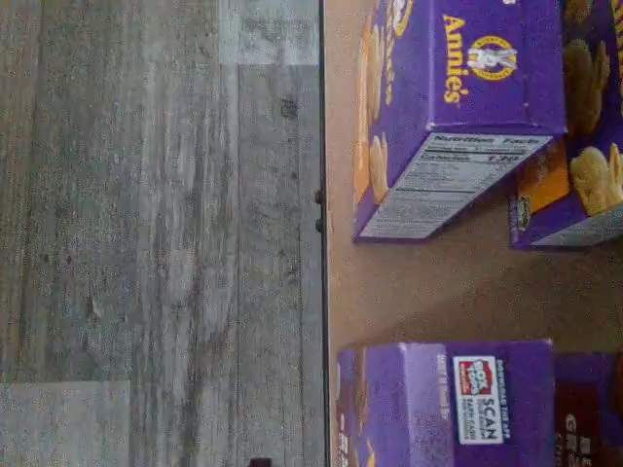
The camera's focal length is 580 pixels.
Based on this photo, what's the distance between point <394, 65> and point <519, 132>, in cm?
The distance is about 7.2 centimetres.

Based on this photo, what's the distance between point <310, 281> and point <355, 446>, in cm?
The distance is about 19.8 centimetres.

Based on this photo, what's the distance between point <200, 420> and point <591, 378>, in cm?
The distance is about 26.2 centimetres.

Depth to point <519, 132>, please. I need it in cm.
Somewhere near 19.4 centimetres.

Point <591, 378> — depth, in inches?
It's roughly 11.8 inches from the lens.

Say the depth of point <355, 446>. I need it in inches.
It's roughly 10.3 inches from the lens.

